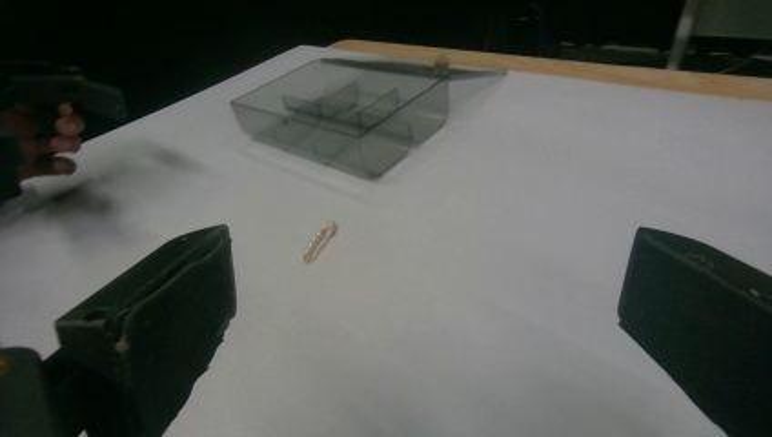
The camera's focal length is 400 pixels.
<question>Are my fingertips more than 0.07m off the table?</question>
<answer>yes</answer>
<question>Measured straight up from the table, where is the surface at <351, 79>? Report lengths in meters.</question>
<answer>0.024</answer>
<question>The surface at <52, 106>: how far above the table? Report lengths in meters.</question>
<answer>0.084</answer>
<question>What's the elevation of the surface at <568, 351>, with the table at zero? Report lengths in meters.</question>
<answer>0.000</answer>
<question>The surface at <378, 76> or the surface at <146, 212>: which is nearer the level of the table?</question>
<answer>surface at <146, 212></answer>
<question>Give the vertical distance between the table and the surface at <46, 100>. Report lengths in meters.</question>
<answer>0.093</answer>
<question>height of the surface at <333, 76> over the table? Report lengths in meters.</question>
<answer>0.024</answer>
